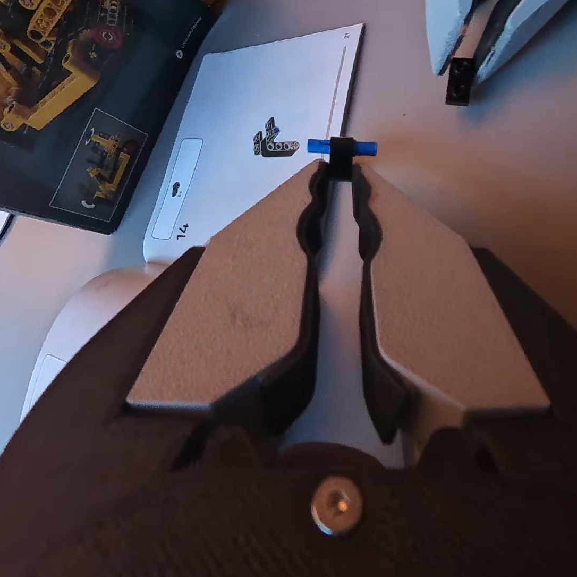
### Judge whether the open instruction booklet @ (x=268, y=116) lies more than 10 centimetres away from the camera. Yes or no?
Yes.

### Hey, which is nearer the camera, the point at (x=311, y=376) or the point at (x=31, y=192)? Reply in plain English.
That would be the point at (x=311, y=376).

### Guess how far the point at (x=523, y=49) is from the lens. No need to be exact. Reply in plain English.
Close to 13 centimetres.

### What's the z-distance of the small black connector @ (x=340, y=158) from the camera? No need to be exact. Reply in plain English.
About 14 centimetres from the camera.

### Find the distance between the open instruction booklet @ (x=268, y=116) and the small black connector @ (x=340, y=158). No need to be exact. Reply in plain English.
About 7 centimetres apart.

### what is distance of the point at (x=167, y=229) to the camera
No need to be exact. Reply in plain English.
That's 22 centimetres.

